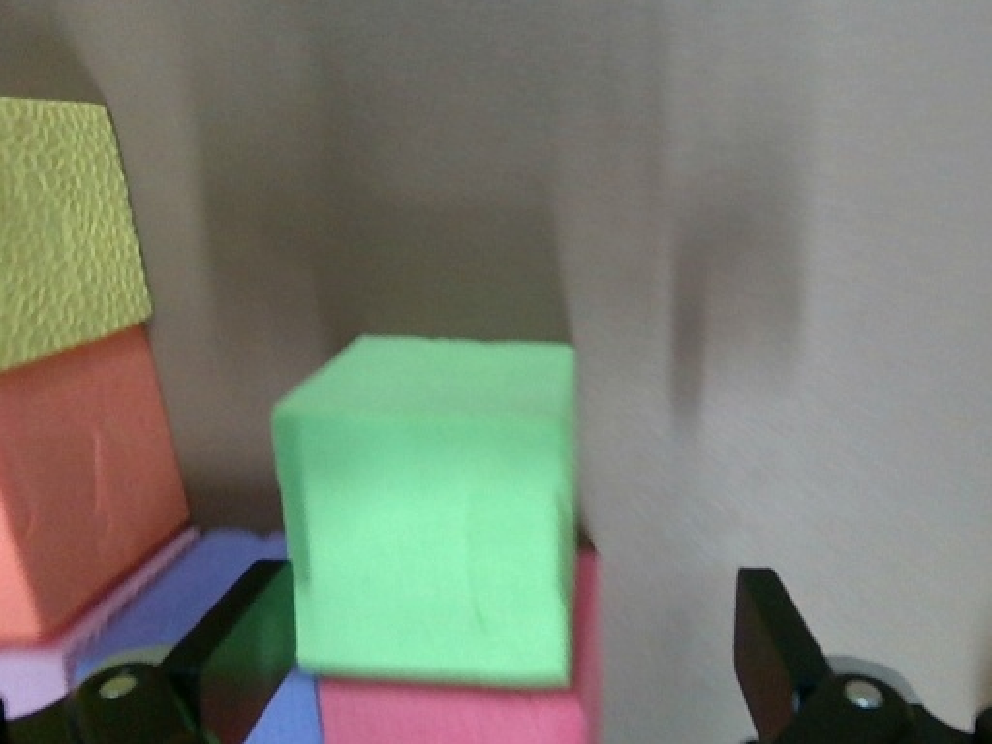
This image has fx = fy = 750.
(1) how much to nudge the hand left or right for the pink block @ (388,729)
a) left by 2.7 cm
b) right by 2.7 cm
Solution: a
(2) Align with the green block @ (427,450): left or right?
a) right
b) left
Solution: b
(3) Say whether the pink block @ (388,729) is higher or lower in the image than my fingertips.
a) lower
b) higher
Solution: a
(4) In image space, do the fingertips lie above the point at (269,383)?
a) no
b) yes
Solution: a
